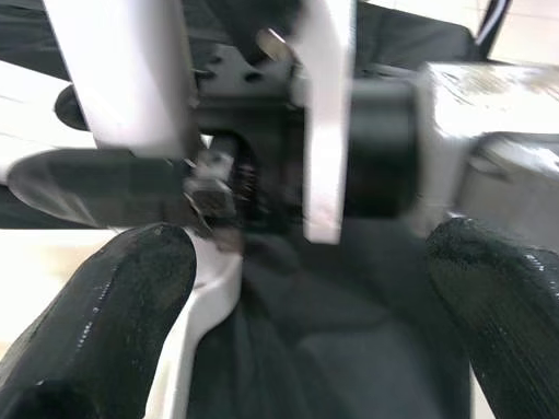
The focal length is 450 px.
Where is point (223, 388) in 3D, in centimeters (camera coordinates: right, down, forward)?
(-2.5, 7.9, 19.5)

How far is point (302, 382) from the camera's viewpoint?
0.200 meters

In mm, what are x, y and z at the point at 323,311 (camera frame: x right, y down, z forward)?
(22, 52, 227)

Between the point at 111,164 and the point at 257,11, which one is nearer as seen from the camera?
the point at 257,11

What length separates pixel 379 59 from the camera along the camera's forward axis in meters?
0.417

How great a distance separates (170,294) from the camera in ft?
0.288

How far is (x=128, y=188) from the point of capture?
0.428 ft

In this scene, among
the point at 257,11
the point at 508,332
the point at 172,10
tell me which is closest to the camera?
the point at 508,332

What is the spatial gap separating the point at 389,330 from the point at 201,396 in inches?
3.78

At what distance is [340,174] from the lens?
123 millimetres

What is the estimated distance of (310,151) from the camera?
122 millimetres

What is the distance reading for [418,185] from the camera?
13.5cm

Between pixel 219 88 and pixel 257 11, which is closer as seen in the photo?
pixel 257 11

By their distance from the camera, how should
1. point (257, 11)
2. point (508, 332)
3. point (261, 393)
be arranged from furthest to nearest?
point (261, 393)
point (257, 11)
point (508, 332)

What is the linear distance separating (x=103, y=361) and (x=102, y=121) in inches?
3.53

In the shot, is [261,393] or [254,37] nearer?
[254,37]

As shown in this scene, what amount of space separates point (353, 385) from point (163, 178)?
132 mm

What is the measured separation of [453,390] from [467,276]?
0.144 m

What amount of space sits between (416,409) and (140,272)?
165 millimetres

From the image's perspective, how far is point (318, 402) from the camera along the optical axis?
0.194 metres

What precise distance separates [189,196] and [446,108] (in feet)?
0.248

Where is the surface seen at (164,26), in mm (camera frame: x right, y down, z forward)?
(-31, -50, 120)

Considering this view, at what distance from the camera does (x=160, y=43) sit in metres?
0.122
